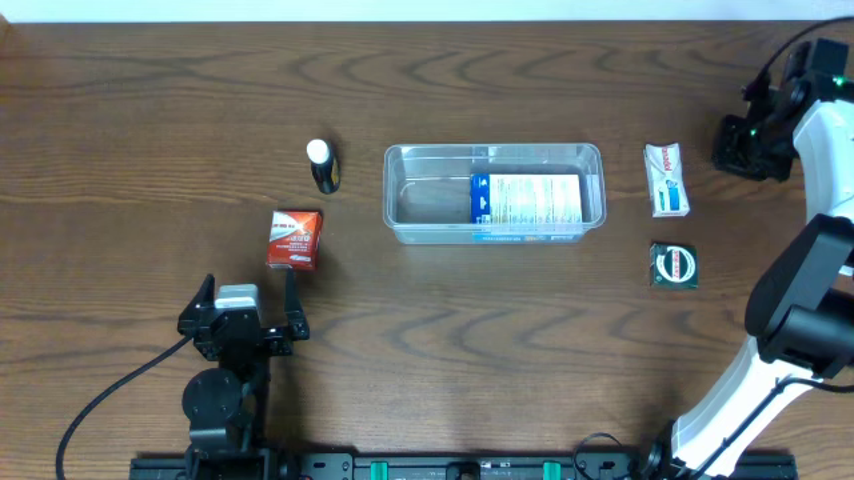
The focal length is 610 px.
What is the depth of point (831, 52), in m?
0.685
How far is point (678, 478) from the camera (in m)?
0.679
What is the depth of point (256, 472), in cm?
62.1
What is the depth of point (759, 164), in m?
0.776
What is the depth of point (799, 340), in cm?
52.3
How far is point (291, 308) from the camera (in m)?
0.707
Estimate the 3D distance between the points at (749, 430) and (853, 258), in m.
0.202
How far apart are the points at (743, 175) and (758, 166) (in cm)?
3.3
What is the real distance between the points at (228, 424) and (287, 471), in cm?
16.0
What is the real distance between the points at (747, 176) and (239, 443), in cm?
71.0
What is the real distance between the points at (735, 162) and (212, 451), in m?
0.719
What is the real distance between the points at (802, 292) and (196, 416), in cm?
54.9
